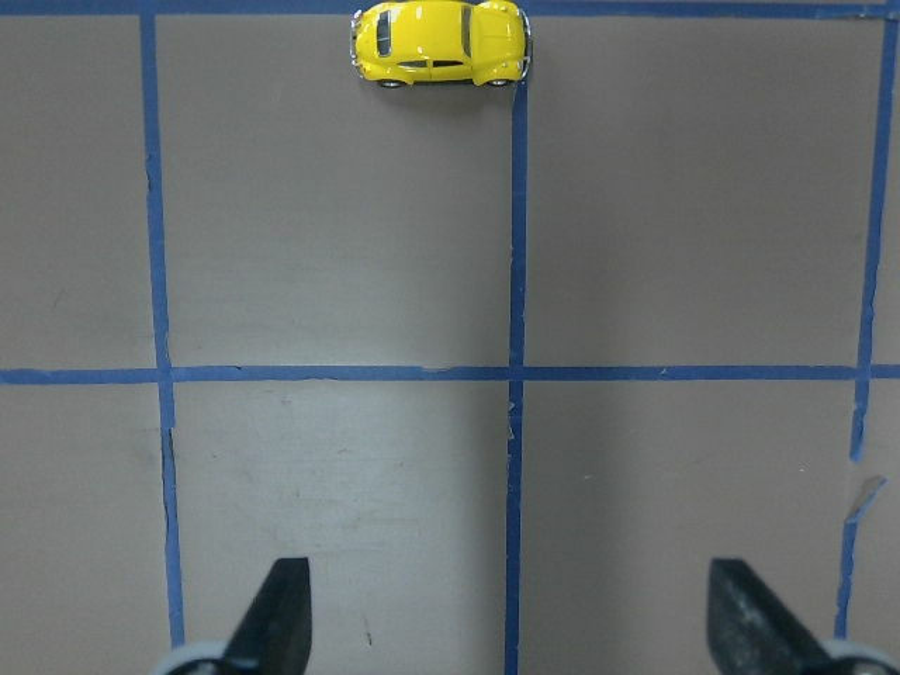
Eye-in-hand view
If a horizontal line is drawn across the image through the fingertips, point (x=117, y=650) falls below it.
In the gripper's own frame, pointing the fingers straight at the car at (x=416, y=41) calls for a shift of 3.7 cm left and 20.9 cm up.
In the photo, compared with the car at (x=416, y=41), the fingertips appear lower.
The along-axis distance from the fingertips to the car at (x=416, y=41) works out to 25.6 cm.
